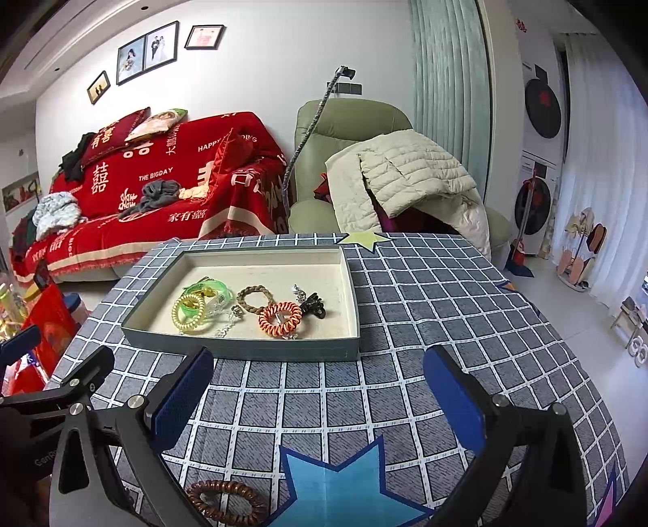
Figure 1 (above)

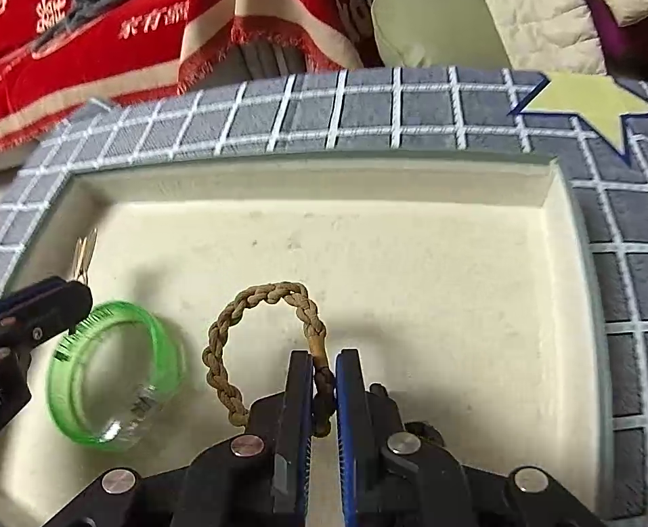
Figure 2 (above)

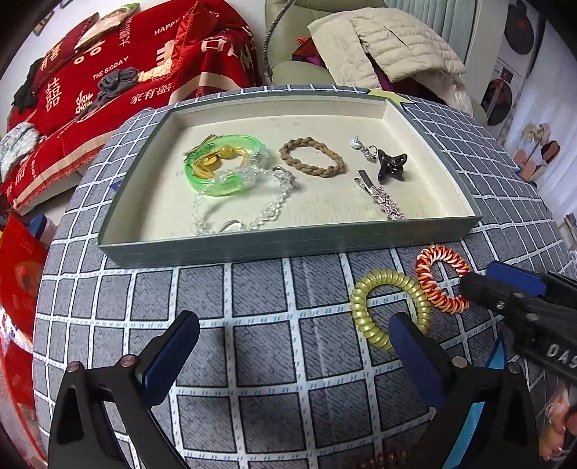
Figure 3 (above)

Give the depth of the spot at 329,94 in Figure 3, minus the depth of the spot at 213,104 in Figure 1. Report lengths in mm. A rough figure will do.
-1202
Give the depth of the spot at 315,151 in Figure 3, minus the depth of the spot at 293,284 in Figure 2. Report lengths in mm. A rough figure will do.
71
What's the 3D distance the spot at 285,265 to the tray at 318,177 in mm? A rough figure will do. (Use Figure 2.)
48
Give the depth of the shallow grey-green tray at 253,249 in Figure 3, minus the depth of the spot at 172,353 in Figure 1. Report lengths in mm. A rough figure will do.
-119
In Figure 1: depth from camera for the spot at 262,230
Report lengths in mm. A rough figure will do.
1008
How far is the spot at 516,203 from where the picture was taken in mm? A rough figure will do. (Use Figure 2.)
193
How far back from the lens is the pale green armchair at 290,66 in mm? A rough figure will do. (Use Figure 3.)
607
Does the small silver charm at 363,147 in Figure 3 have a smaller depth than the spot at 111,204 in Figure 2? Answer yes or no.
Yes
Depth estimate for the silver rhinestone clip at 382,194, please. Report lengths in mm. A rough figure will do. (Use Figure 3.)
178
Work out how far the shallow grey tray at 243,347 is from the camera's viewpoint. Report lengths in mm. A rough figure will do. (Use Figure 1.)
242
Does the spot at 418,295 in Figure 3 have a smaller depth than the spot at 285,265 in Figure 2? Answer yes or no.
Yes
